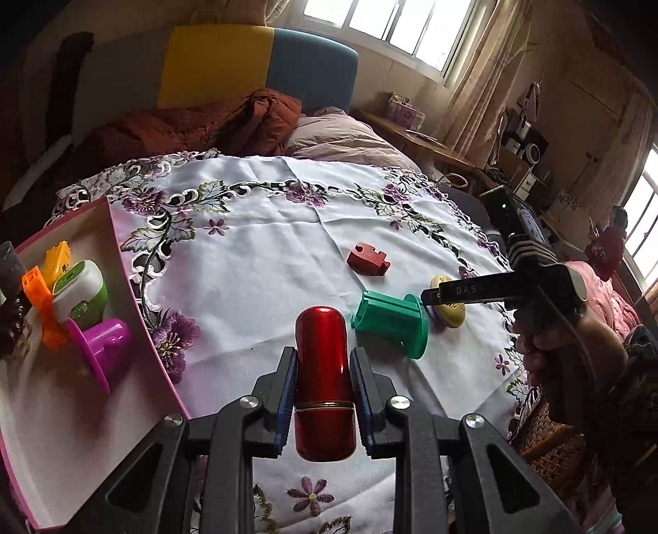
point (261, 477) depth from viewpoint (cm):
12.4
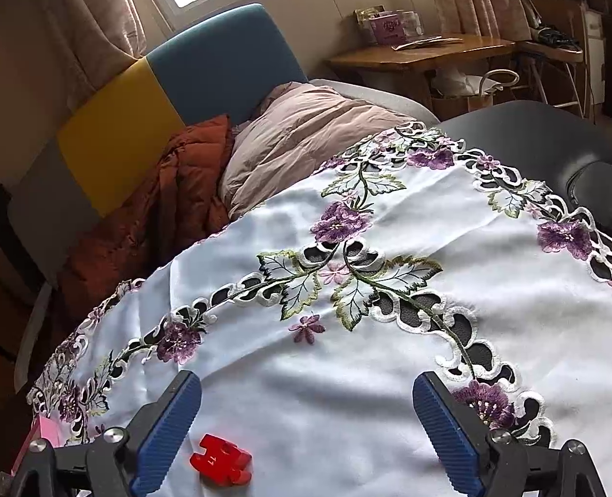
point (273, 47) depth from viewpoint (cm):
73.7
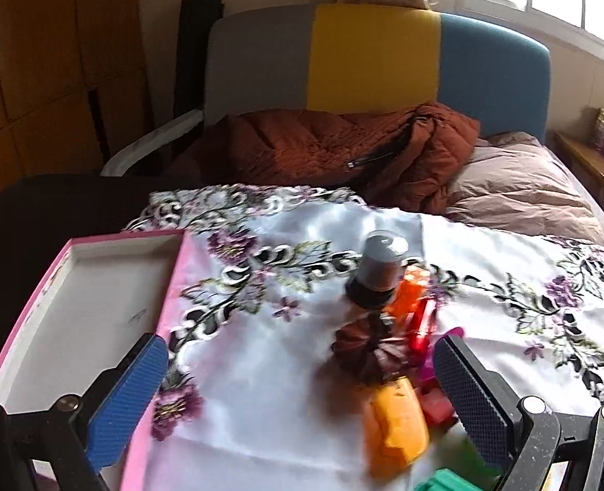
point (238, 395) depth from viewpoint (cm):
23.5
